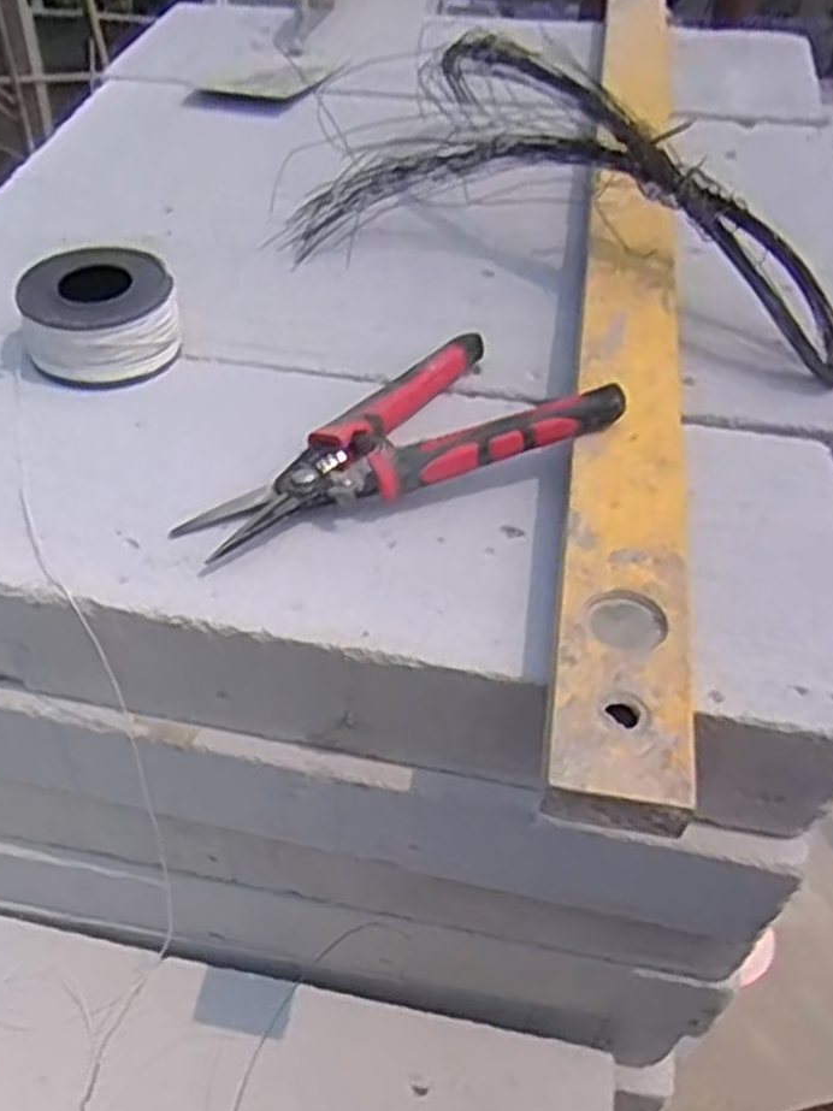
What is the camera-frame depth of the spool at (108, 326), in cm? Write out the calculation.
Opposite edges: (18, 315), (179, 315)
Actual size parallel to the image plane ~ 8.9 cm
Size in pixels = 179 - 18 = 161 px
Focal length ~ 950 px
Depth = focal length * actual size / size in pixels = 950 * 8.9 / 161 = 52.5 cm
